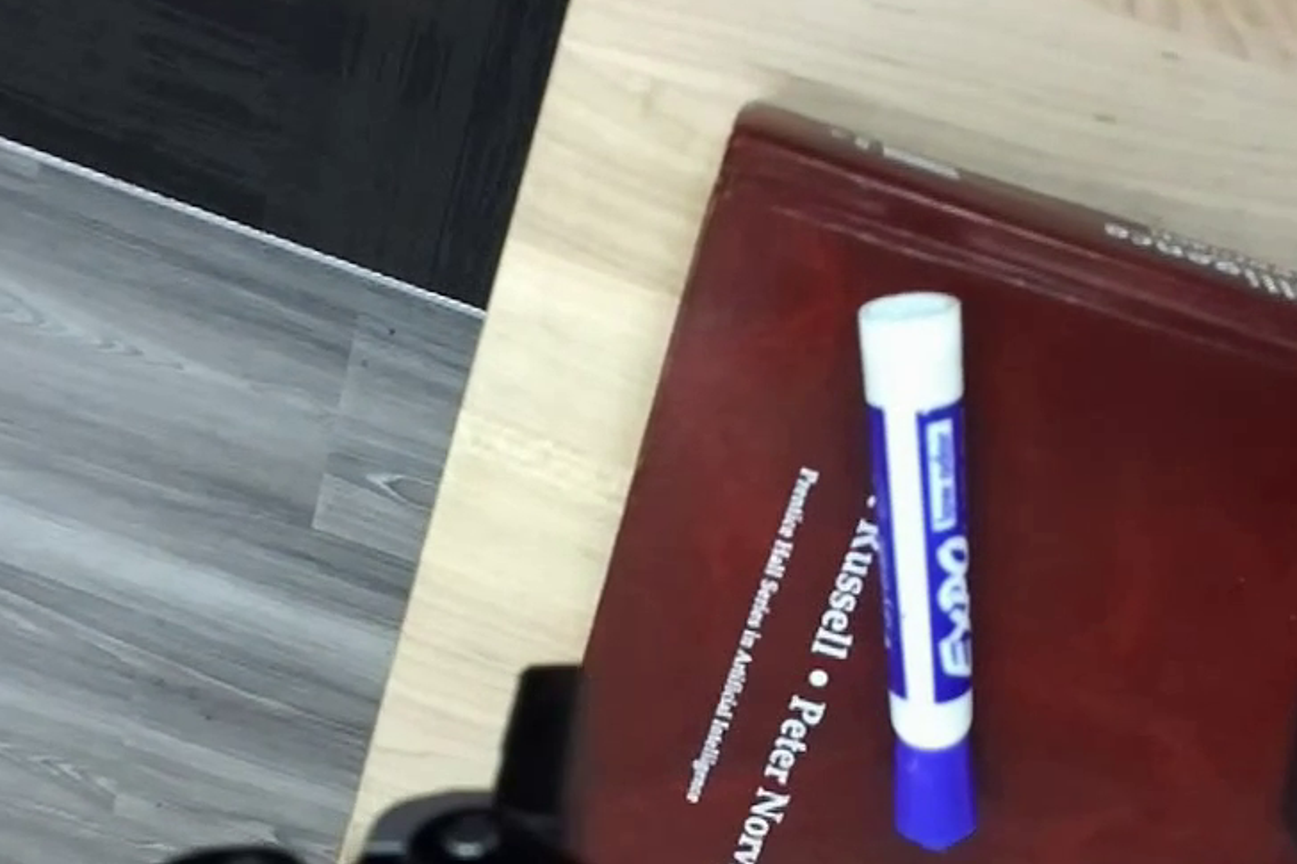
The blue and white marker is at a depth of 9.5 in.
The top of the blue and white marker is 2.1 in above the tabletop.
